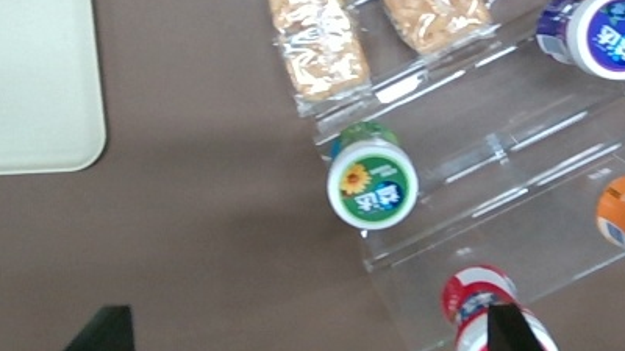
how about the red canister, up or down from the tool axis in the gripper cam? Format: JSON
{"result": "down"}
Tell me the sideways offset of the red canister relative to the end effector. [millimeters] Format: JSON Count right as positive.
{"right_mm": 76}
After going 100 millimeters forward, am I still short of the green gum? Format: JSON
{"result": true}
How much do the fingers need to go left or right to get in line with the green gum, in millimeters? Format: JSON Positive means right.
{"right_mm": 20}
